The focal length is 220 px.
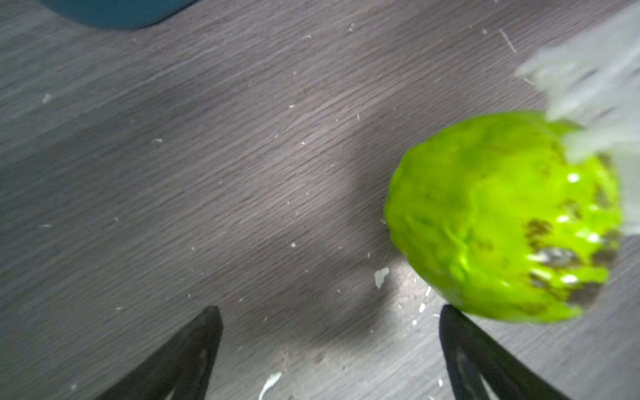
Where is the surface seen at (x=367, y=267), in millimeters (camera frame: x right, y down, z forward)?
(22, 37, 118)

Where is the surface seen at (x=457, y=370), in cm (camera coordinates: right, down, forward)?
(4.9, 6.2, 8.3)

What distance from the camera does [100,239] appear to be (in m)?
0.103

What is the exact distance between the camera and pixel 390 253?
12.0 centimetres

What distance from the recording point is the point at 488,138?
0.223 feet

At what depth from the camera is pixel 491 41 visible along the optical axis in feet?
0.439

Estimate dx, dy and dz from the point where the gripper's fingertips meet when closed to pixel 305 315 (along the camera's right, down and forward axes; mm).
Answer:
(-10, 8, 17)

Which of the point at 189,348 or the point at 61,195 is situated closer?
the point at 189,348

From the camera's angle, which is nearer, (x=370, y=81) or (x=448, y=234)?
(x=448, y=234)

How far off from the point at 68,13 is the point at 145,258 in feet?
0.345

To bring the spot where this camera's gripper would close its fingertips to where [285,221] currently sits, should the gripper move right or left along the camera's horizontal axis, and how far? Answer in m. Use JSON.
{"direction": "left", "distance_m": 0.020}

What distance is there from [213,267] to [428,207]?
0.099 meters

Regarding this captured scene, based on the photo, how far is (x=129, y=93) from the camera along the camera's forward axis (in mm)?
108

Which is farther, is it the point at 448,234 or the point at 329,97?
the point at 329,97

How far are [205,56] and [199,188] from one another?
6.3 cm

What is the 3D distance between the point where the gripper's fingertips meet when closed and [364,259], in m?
0.035

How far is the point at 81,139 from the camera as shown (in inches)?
4.12

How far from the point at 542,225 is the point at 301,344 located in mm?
107

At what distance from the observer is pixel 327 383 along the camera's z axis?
112mm

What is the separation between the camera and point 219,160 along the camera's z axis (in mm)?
112

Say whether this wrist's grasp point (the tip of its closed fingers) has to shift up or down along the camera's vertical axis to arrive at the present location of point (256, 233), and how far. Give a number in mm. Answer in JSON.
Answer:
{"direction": "up", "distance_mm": 31}

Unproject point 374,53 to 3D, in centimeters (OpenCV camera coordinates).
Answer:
(2.7, -7.3, 12.4)

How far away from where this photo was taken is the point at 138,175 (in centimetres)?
10.7

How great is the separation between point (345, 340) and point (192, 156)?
0.116 metres

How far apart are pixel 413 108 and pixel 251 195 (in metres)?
0.099
